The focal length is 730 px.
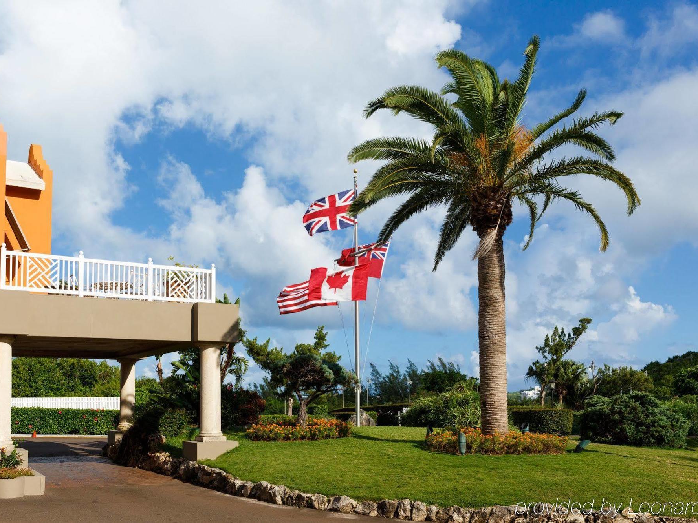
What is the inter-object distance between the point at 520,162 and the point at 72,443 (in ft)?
74.2

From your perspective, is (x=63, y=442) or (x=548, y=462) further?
(x=63, y=442)

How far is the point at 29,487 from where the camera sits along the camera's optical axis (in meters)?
15.9

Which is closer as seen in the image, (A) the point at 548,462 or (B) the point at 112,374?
(A) the point at 548,462

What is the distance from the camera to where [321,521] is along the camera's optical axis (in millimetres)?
13164

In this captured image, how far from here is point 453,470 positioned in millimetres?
16059

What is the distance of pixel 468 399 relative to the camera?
81.1 ft

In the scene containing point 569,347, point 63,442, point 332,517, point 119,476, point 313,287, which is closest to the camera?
point 332,517

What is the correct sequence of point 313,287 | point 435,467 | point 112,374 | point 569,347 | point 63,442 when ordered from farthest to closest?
point 112,374, point 569,347, point 63,442, point 313,287, point 435,467

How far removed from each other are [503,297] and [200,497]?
954cm

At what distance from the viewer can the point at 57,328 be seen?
17928 millimetres

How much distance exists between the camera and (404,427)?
27.2m

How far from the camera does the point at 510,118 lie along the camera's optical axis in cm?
2002

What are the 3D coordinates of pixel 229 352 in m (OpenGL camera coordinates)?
(-5.08, -3.87, -30.67)

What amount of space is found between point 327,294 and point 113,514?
11.1 metres

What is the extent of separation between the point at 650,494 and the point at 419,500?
14.8 feet

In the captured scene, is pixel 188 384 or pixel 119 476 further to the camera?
pixel 188 384

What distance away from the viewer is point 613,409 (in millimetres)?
23536

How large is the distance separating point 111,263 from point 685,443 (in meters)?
18.3

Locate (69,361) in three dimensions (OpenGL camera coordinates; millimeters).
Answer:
(-26082, -9354, -67154)

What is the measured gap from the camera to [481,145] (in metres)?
19.7

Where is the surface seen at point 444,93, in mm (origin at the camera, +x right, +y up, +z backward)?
(2754, 4865, -21008)

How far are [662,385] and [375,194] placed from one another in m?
43.6
